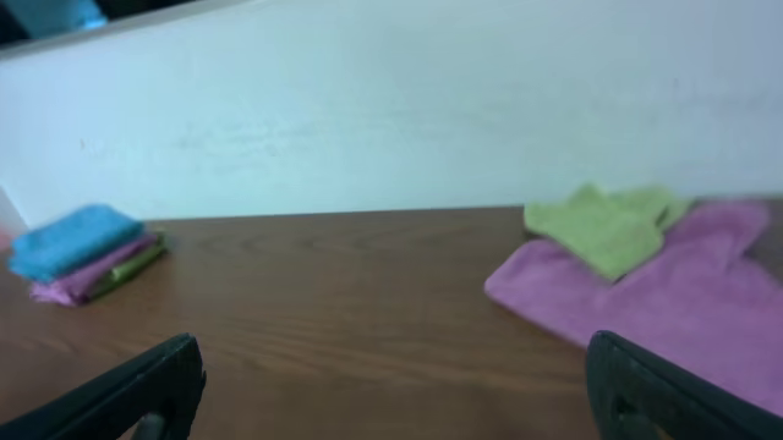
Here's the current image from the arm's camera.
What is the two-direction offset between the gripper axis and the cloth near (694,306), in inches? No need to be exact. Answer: 11 in to the right, 6 in down
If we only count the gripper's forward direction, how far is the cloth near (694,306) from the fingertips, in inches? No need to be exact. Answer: 9 in
